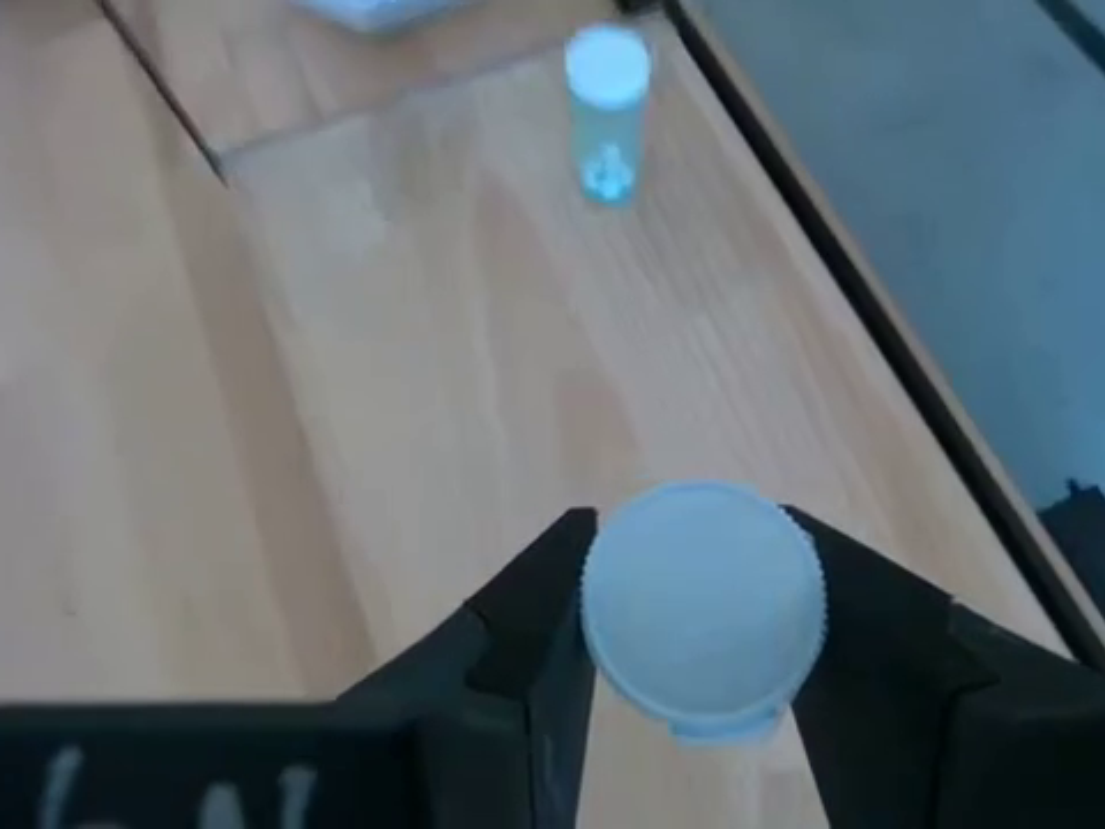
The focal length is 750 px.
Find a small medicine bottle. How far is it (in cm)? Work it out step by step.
Pixel: (703, 604)
Endpoints: (704, 482), (704, 744)
Span in the image = 744 - 482 = 262 px
Physical span ≈ 2.9 cm
Depth = focal length × physical span / span in the image = 750 × 2.9 / 262 = 8.3 cm
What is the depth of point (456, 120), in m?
0.305
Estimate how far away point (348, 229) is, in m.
0.286
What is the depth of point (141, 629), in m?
0.275
